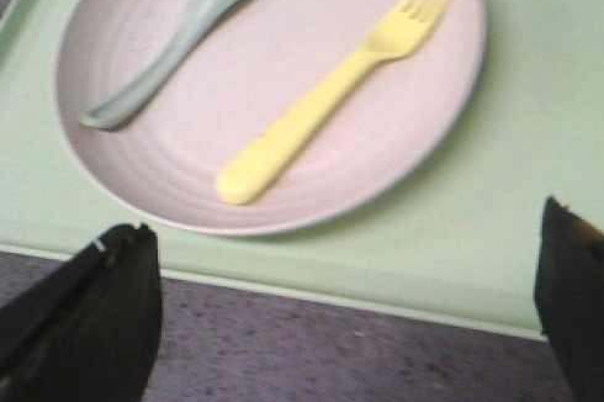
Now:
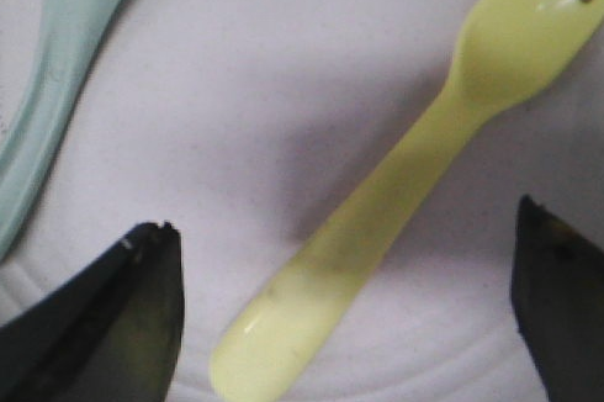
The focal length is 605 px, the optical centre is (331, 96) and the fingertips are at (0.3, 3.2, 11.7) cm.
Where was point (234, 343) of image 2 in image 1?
[235, 163]
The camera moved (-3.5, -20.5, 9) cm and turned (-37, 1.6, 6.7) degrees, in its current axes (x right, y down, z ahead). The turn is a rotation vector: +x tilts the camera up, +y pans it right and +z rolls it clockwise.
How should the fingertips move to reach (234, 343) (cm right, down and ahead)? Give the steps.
Same point in image 1: (235, 163)
Lens distortion: small
Corrected for the turn = (235, 163) rotated by (37, -1.6, -6.7) degrees = (185, -248)
Disparity in y = -248 - 343 = -591 px
Pixels from centre = -248 - 96 = -344 px
Depth = (focal length * move down - pixels from centre * move ahead) / disparity = (605 * (-20.5) - (-344) * 9) / (-591) = (-12402.5 - (-3096)) / (-591) = -9306.5 / (-591) = 15.7 cm
Right of the camera = (x - centre x) * depth / focal length = (234 - 331) * 15.7 / 605 = -2.5 cm
Down from the camera = (y - centre y) * depth / focal length = (343 - 96) * 15.7 / 605 = 6.4 cm
Offset = (right, down, depth) - fingertips = (-2.5, 6.4, 15.7) - (0.3, 3.2, 11.7) = (-2.8, 3.2, 4.0) cm
Between the fingers? no
